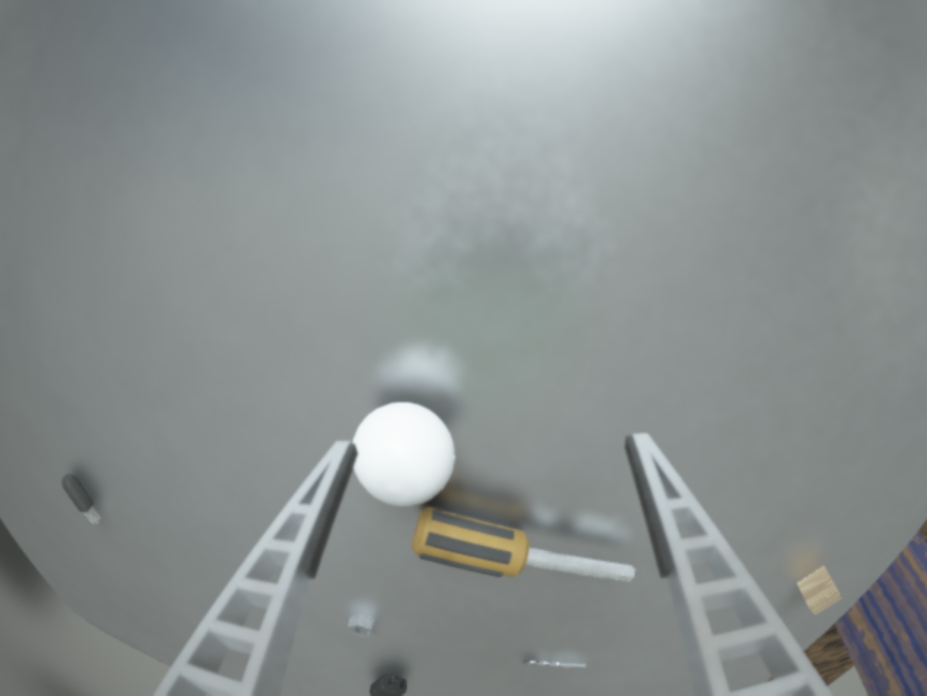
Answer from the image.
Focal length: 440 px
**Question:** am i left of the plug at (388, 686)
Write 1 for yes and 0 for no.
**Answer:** 0

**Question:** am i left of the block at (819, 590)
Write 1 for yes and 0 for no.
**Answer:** 1

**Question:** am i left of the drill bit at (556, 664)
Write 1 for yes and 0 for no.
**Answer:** 1

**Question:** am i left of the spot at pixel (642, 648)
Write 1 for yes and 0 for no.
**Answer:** 1

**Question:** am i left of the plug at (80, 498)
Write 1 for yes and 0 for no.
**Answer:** 0

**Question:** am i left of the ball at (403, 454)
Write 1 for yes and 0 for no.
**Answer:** 0

